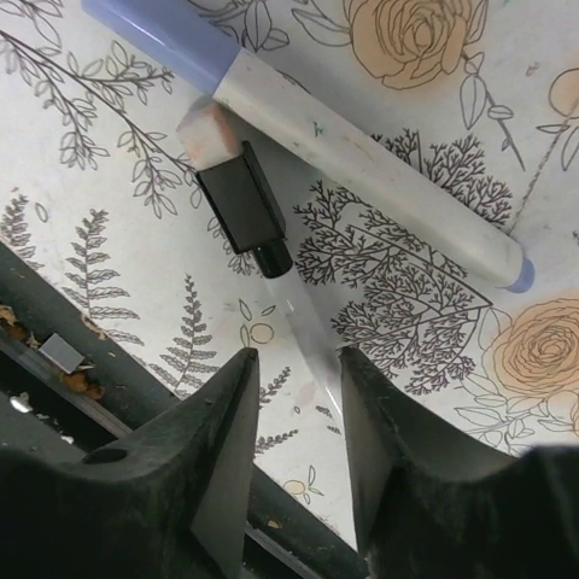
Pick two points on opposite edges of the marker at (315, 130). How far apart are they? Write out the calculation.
Real size ≈ 1.2 cm
Opposite edges: (298, 156), (329, 110)
Size in the image = √((329 − 298)² + (156 − 110)²) = 55 px
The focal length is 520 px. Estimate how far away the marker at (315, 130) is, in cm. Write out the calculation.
Distance from the camera = focal length × real size ÷ size in the image = 520 × 1.2 ÷ 55 = 11.3 cm
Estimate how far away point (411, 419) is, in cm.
9.1
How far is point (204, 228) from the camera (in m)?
0.137
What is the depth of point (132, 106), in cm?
12.0
